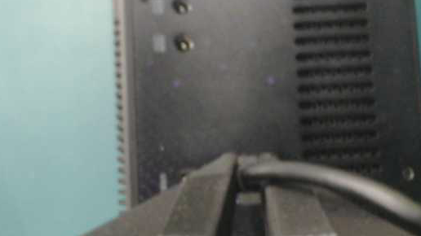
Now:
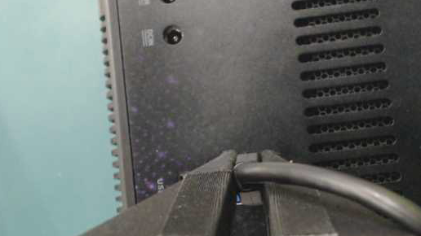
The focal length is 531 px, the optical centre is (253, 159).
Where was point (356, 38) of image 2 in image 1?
[348, 58]
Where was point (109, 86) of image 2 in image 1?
[119, 86]
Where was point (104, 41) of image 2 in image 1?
[117, 44]
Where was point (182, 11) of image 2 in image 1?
[192, 23]
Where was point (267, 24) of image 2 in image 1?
[269, 40]
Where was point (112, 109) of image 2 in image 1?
[120, 108]
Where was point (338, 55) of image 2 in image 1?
[332, 74]
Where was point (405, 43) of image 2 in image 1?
[391, 66]
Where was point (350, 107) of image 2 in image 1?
[340, 119]
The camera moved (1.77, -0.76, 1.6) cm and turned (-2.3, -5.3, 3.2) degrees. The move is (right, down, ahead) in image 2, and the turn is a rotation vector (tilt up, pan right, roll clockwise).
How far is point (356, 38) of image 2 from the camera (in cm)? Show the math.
In image 1: (348, 58)
Lens distortion: small
With the camera's turn undone = (348, 58) rotated by (2.3, 5.3, -3.2) degrees = (394, 27)
Shift in x = 394 - 356 = 38 px
Pixels from centre = 394 - 253 = 141 px
Depth = (focal length * move right - pixels from centre * move ahead) / shift = (531 * 1.77 - 141 * 1.6) / 38 = (939.87 - 225.6) / 38 = 714.27 / 38 = 18.8 cm
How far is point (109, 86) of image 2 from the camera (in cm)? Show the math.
In image 1: (119, 86)
Lens distortion: small
With the camera's turn undone = (119, 86) rotated by (2.3, 5.3, -3.2) degrees = (165, 72)
Shift in x = 165 - 109 = 56 px
Pixels from centre = 165 - 253 = -88 px
Depth = (focal length * move right - pixels from centre * move ahead) / shift = (531 * 1.77 - (-88) * 1.6) / 56 = (939.87 - (-140.8)) / 56 = 1080.67 / 56 = 19.3 cm
